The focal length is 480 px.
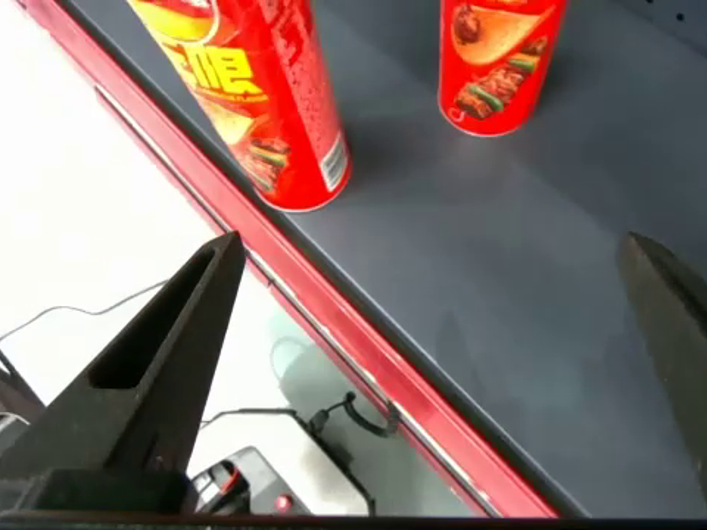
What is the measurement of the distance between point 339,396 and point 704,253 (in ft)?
3.41

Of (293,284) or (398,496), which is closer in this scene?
(293,284)

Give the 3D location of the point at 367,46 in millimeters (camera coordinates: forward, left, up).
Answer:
(359, -11, 164)

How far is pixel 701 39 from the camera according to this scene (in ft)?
1.04

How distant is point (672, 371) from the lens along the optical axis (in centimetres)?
9.4

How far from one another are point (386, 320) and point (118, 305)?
1315 mm

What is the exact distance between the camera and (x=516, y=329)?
267mm

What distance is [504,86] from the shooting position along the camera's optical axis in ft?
0.86

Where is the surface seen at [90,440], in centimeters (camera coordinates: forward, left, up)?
(7.1, 3.7, -2.5)

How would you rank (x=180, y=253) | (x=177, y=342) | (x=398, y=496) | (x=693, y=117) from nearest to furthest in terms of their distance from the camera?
(x=177, y=342), (x=693, y=117), (x=398, y=496), (x=180, y=253)

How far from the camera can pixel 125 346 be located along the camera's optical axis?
0.09 meters

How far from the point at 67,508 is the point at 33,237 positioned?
1.71m

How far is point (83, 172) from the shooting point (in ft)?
5.04

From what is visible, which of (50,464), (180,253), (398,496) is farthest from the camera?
(180,253)

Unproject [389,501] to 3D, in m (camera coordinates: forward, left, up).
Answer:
(1.106, -0.085, -0.547)

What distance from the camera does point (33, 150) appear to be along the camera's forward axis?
1.58 m

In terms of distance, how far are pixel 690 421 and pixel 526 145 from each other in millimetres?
250

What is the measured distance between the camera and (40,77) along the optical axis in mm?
1668

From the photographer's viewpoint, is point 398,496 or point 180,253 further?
point 180,253

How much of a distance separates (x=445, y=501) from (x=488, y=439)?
0.94m

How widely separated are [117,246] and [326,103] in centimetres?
139.2

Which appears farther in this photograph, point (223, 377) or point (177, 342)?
point (223, 377)

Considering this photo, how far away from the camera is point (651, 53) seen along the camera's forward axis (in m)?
0.33
